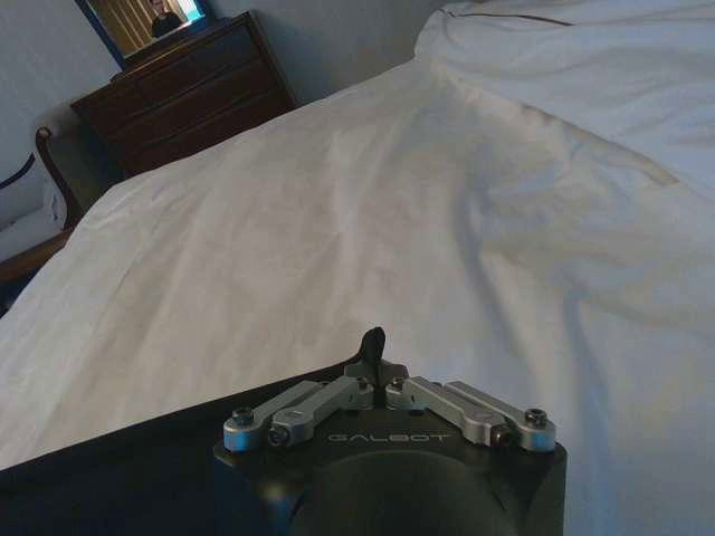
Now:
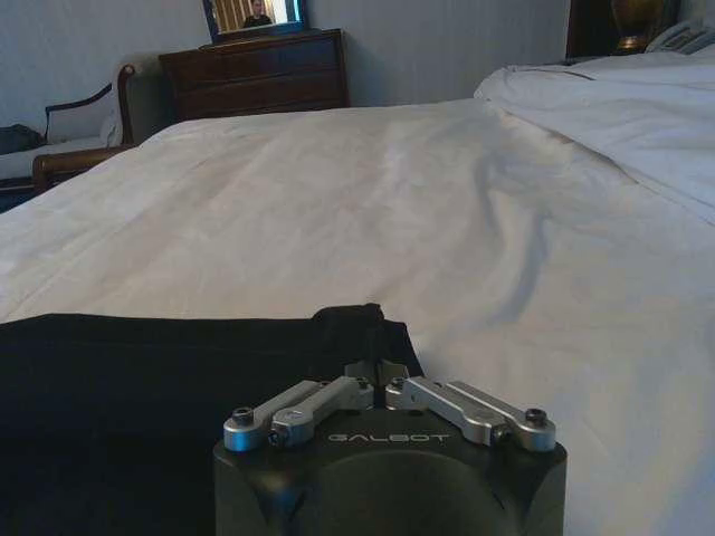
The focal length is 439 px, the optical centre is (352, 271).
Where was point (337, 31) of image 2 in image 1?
[247, 15]
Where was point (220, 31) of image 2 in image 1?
[126, 55]
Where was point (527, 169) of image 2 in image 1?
[517, 186]
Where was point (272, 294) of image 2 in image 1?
out of view
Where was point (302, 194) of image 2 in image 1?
[243, 316]
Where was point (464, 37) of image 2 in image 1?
out of view
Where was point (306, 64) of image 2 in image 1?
[226, 62]
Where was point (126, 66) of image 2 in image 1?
[40, 130]
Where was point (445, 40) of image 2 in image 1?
out of view
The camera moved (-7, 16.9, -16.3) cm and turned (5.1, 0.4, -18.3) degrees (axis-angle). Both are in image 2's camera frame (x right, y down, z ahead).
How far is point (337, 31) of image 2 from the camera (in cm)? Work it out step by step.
In image 1: (247, 15)
Lens distortion: small
With the camera's turn undone = (247, 15) rotated by (-5.1, -0.4, 18.3) degrees = (325, 45)
Shift in y = 45 - 31 = 14 px
Pixels from centre = 45 - 271 = -226 px
Depth = (focal length * move down - pixels from centre * move ahead) / shift = (439 * 16.9 - (-226) * (-16.3)) / 14 = (7419.1 - 3683.8) / 14 = 3735.3 / 14 = 266.8 cm
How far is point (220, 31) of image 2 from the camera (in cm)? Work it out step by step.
In image 1: (126, 55)
Lens distortion: small
With the camera's turn undone = (126, 55) rotated by (-5.1, -0.4, 18.3) degrees = (202, 44)
Shift in x = 202 - 220 = -18 px
Pixels from centre = 202 - 352 = -150 px
Depth = (focal length * move right - pixels from centre * move ahead) / shift = (439 * (-7) - (-150) * (-16.3)) / (-18) = (-3073 - 2445) / (-18) = -5518 / (-18) = 306.6 cm
